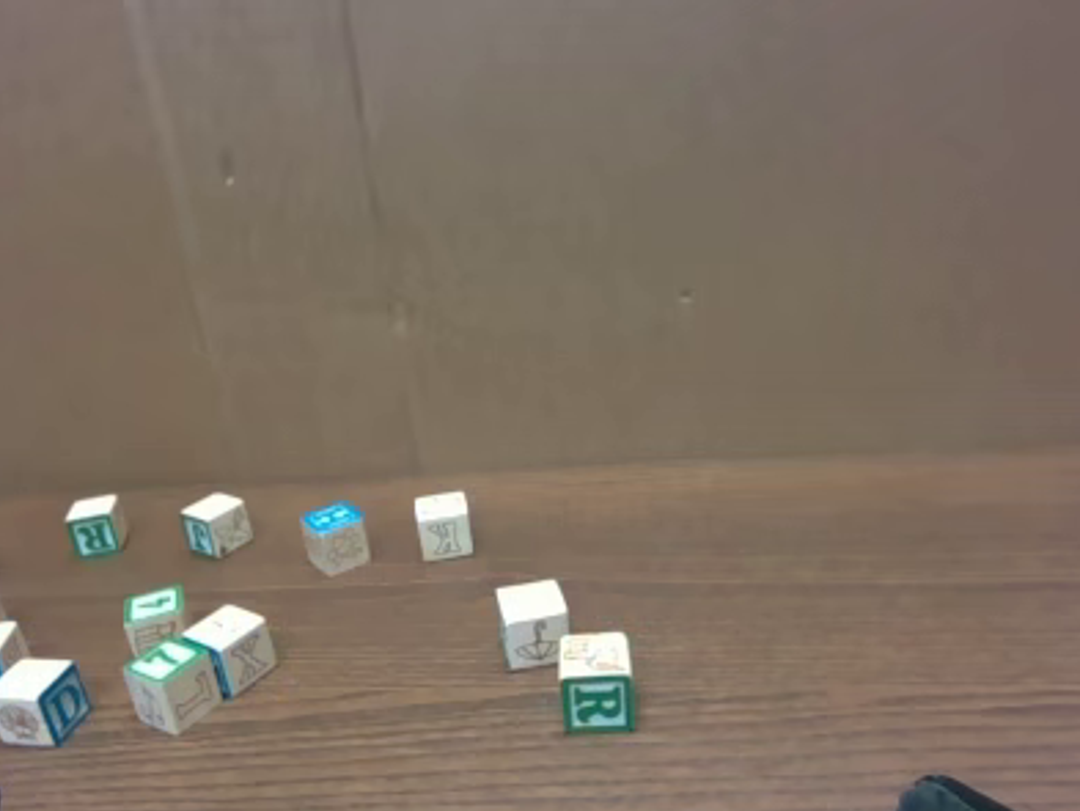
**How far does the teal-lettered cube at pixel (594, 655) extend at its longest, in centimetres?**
Measured along its longest side, the teal-lettered cube at pixel (594, 655) is about 4.0 cm.

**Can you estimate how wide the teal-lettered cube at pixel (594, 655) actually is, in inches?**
From the image, the width of the teal-lettered cube at pixel (594, 655) is estimated at 1.1 in.

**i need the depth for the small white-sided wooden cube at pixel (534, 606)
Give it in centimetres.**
Relative to the camera, the small white-sided wooden cube at pixel (534, 606) sits at a depth of 41.9 cm.

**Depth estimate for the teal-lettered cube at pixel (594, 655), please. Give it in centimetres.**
Along the camera's viewing axis, the teal-lettered cube at pixel (594, 655) is 37.8 cm out.

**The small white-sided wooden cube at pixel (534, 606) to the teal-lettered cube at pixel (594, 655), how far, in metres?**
The distance of the small white-sided wooden cube at pixel (534, 606) from the teal-lettered cube at pixel (594, 655) is about 0.050 m.

